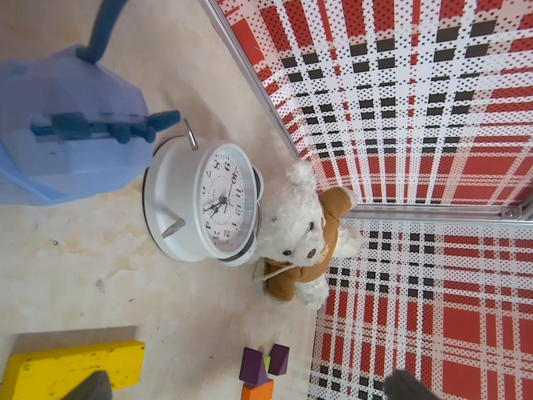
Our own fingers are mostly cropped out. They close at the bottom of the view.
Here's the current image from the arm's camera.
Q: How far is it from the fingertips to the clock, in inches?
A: approx. 6.1 inches
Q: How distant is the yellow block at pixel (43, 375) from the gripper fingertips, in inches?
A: approx. 5.6 inches
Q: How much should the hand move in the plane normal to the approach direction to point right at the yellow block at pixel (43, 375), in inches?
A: left by 4.7 inches; down by 2.3 inches
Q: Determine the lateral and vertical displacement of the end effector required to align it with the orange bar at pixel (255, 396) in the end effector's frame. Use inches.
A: right by 0.6 inches; down by 12.3 inches
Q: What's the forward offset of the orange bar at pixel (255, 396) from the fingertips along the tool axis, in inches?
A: approx. 8.1 inches
